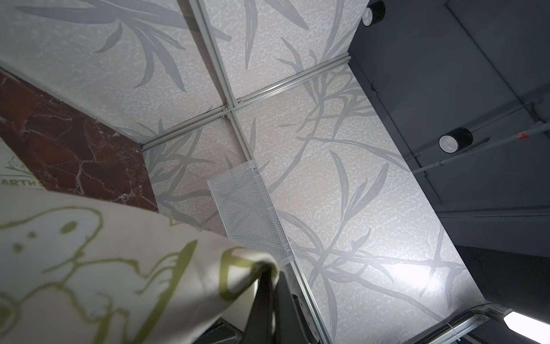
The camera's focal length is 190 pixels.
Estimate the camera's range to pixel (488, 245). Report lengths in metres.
approx. 2.157 m
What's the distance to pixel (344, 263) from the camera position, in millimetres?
approx. 714 mm
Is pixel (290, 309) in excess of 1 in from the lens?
yep
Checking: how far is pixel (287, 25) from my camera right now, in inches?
approx. 24.0 in
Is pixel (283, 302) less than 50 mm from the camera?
nope
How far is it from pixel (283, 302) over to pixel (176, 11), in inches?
approx. 23.2 in
